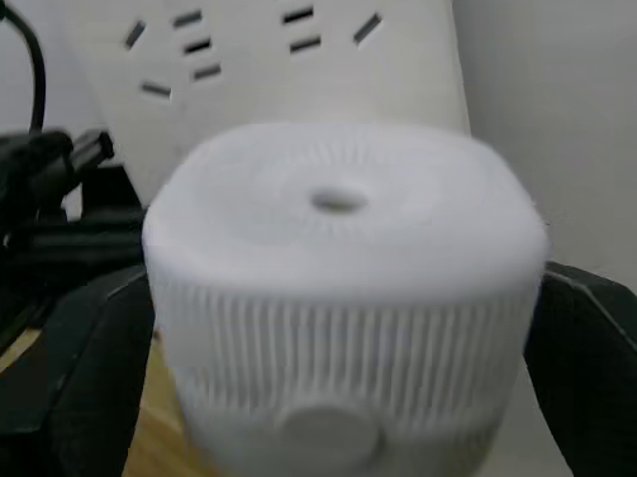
viewer distance to the heater at pixel x=340, y=265	62 mm.
pixel x=381, y=163 depth from viewpoint	87 mm.
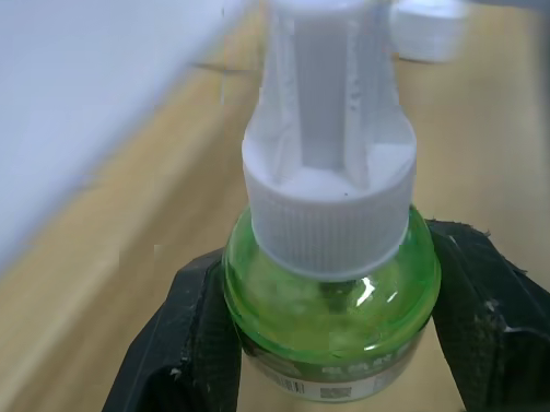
viewer distance to pixel x=115, y=299	244 mm.
pixel x=92, y=225 depth from viewpoint	283 mm.
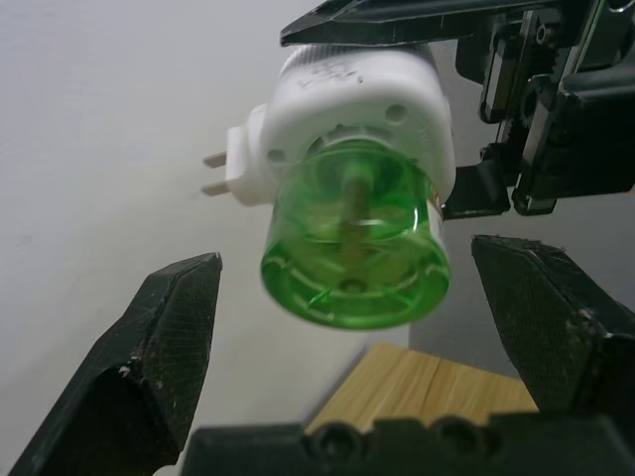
viewer distance to pixel x=159, y=384	66 mm.
pixel x=580, y=296 depth from viewpoint	68 mm.
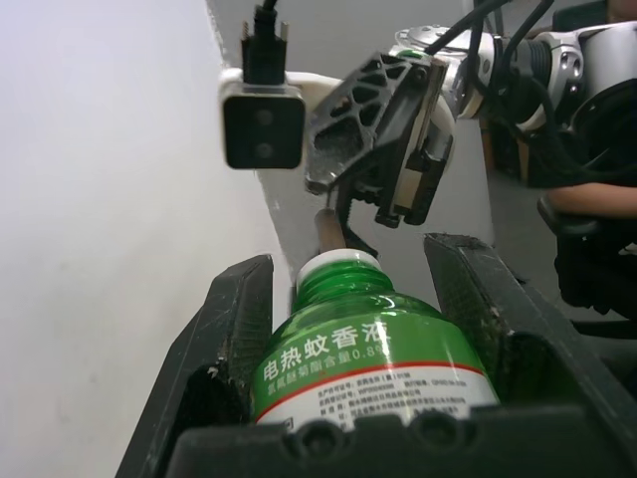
viewer distance to the bottle at pixel x=368, y=349	65 mm.
pixel x=412, y=67 depth from viewpoint	149 mm.
